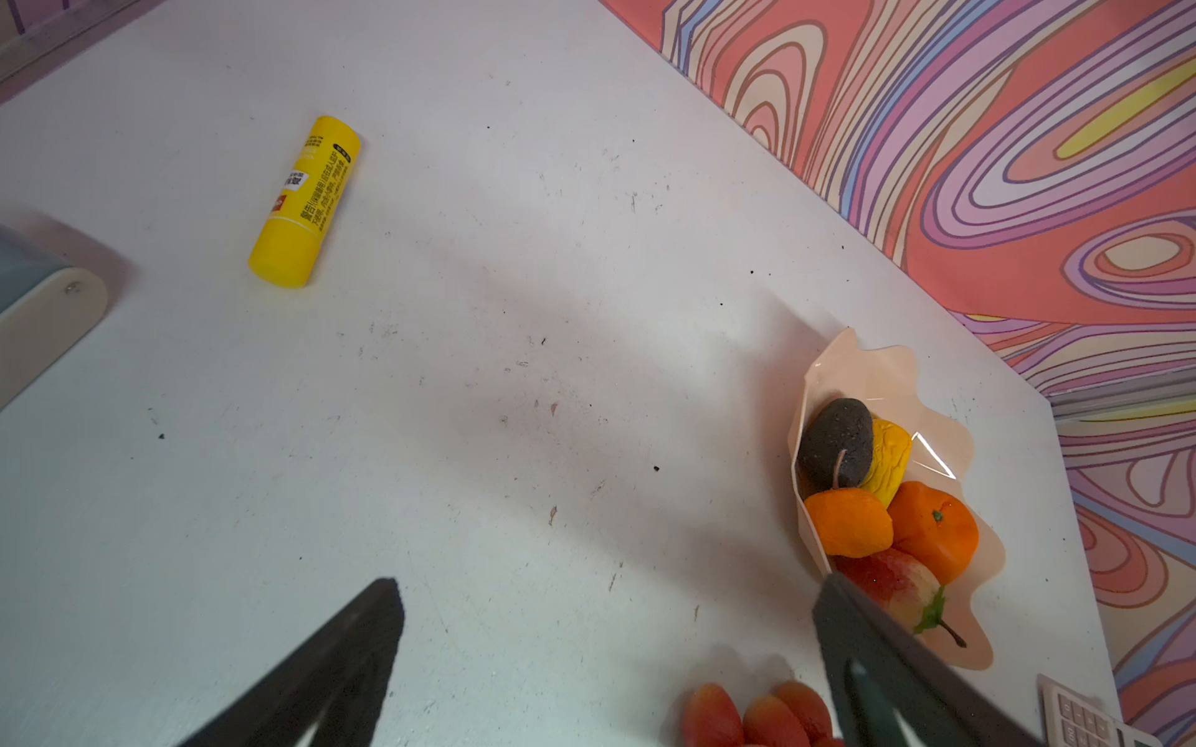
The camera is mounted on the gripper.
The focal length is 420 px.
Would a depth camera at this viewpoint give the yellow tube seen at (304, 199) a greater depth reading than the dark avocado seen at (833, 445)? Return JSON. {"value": "no"}
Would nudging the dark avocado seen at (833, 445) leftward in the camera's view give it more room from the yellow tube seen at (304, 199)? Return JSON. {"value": "no"}
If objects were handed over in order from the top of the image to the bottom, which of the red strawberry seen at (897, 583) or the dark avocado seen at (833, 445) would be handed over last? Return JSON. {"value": "the red strawberry"}
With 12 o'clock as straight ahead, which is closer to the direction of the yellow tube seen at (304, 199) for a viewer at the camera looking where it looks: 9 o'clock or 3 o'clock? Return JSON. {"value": "9 o'clock"}
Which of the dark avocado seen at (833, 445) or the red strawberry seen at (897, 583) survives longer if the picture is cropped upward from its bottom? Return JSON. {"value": "the dark avocado"}
